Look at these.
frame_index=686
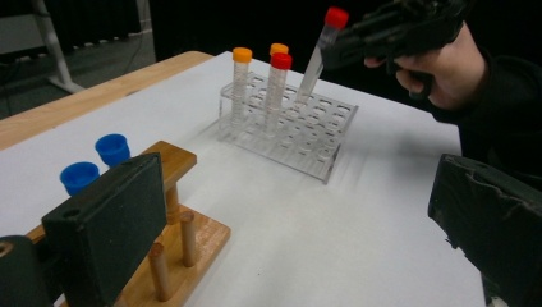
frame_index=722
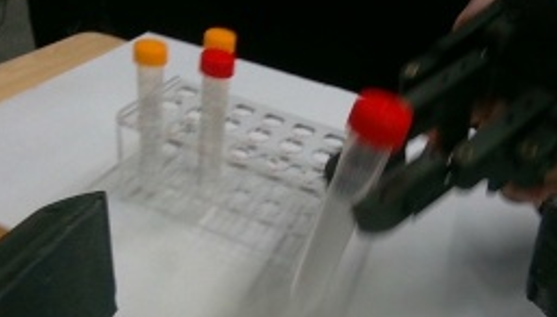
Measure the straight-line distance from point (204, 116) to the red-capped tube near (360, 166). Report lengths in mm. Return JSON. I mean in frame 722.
{"result_mm": 155}

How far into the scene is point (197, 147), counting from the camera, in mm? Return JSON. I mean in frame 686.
{"result_mm": 355}

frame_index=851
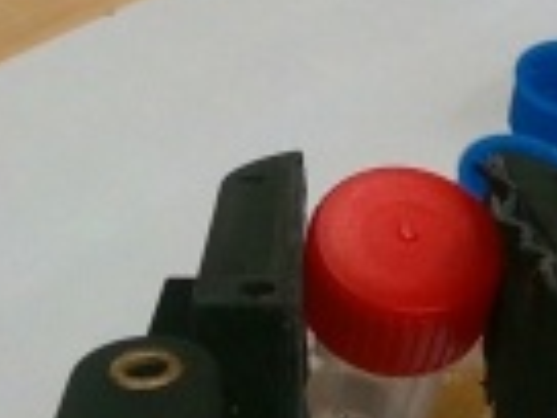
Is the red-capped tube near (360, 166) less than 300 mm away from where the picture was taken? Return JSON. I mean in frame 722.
{"result": true}

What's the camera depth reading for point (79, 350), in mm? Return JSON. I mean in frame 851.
{"result_mm": 244}

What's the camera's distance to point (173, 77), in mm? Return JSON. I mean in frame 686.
{"result_mm": 503}

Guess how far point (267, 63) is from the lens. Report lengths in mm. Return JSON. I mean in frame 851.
{"result_mm": 345}

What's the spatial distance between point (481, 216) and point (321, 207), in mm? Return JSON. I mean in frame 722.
{"result_mm": 268}

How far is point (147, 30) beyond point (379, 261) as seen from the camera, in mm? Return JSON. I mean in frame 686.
{"result_mm": 2244}

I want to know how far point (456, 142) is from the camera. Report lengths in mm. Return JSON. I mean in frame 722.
{"result_mm": 241}

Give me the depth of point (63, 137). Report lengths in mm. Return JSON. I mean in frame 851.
{"result_mm": 309}

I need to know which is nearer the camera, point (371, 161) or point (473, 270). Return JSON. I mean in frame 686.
{"result": "point (473, 270)"}

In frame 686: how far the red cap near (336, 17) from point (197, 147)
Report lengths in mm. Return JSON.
{"result_mm": 219}

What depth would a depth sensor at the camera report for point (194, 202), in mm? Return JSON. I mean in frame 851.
{"result_mm": 287}

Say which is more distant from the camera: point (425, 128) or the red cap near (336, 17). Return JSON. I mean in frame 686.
{"result": "point (425, 128)"}

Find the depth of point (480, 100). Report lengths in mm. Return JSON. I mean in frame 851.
{"result_mm": 331}

